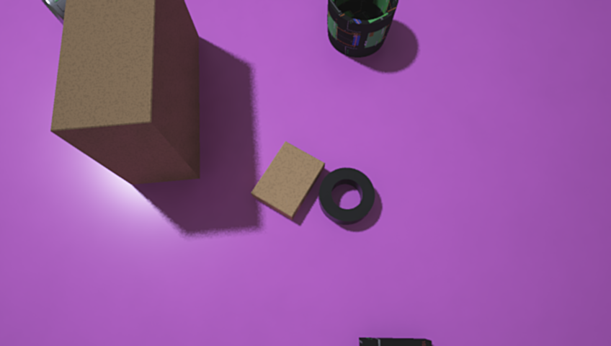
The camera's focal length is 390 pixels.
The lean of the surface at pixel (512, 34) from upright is 90 deg.
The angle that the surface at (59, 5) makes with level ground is 34 deg.
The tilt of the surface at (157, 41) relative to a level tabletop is 89 deg.
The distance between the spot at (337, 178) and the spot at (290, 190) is 5.1 centimeters.
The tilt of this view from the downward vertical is 18 deg.
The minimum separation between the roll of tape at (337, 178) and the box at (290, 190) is 0.8 centimeters.
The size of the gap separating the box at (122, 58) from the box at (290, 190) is 6.2 centimeters.
